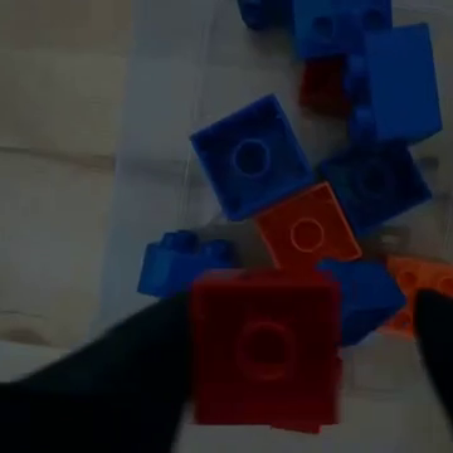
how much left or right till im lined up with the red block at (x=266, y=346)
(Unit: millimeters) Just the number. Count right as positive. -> -12
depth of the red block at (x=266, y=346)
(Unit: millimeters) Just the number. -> 82
